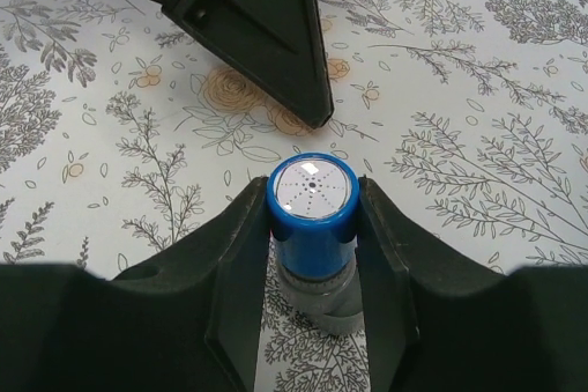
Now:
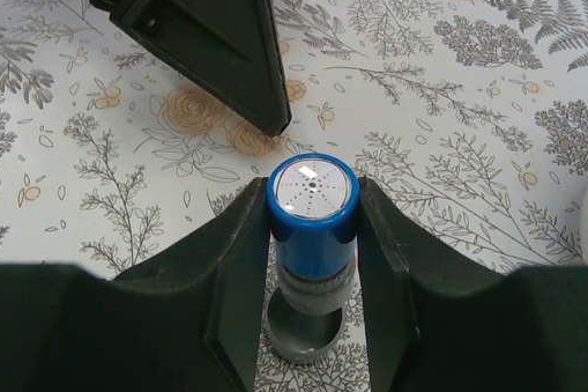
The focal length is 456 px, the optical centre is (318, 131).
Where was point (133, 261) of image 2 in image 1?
[173, 240]
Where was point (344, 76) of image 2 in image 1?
[390, 55]
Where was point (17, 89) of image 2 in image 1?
[62, 68]
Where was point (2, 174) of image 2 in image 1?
[48, 150]
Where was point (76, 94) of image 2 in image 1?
[118, 72]
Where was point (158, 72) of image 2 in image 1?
[199, 51]
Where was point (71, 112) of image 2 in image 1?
[113, 91]
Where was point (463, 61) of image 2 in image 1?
[517, 39]
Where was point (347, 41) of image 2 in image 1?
[392, 18]
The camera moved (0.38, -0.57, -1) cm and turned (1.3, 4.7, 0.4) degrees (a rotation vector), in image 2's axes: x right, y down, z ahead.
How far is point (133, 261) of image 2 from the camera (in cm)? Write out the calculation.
In image 1: (173, 240)
Lens distortion: small
Without the rotation = (173, 240) rotated by (-1.3, -4.7, -0.4) degrees = (130, 256)
Shift in y = 256 - 261 = -5 px, too small to triangulate
Depth ≈ 20.6 cm
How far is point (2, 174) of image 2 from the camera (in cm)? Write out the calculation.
In image 1: (48, 150)
Lens distortion: small
Without the rotation = (48, 150) rotated by (-1.3, -4.7, -0.4) degrees = (-5, 164)
Shift in y = 164 - 174 = -10 px
Pixels from centre = 164 - 131 = 33 px
Depth = (focal length * move down - pixels from centre * move ahead) / shift = (456 * (-0.57) - 33 * (-1)) / (-10) = (-259.92 - (-33)) / (-10) = -226.92 / (-10) = 22.7 cm
